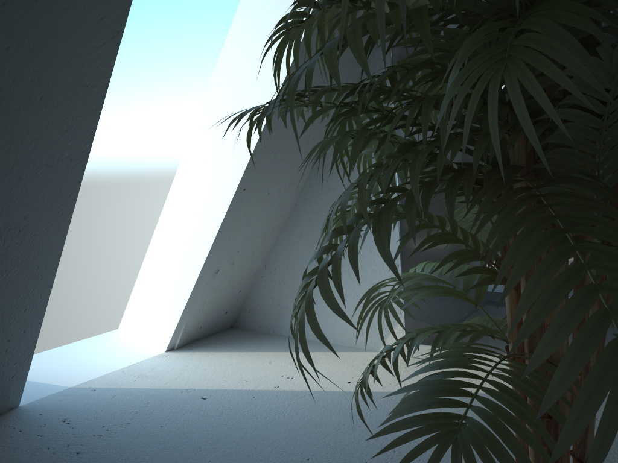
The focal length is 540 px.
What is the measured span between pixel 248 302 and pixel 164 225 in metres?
0.63

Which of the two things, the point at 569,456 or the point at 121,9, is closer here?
the point at 569,456

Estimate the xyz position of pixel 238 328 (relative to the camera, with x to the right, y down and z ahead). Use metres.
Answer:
(-0.37, 0.51, 2.82)

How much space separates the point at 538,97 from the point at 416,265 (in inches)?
68.6

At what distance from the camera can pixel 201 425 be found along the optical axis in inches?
67.7

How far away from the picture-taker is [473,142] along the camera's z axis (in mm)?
729

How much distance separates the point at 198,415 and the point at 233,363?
0.48 meters

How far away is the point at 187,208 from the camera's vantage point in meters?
2.28

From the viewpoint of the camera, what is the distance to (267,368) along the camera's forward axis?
7.20 ft

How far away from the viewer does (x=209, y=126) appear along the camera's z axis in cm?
214

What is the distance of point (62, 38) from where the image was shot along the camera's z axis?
1231 millimetres

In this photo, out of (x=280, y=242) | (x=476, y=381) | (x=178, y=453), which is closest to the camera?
(x=178, y=453)

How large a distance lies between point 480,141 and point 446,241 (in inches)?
7.9

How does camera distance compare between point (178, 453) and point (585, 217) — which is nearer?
point (585, 217)

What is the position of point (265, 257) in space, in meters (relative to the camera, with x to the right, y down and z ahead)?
(-0.21, 0.13, 2.62)

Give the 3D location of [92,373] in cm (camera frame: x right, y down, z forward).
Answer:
(-91, 60, 226)

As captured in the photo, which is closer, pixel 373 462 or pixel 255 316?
pixel 373 462

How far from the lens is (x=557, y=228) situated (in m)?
0.52

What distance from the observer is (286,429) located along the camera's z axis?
1656 mm

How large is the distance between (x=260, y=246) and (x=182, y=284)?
1.30 ft

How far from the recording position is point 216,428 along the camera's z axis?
1.69 metres

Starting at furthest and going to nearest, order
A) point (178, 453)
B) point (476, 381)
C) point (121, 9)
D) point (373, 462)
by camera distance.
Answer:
1. point (476, 381)
2. point (178, 453)
3. point (373, 462)
4. point (121, 9)

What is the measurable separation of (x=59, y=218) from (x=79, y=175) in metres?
0.15
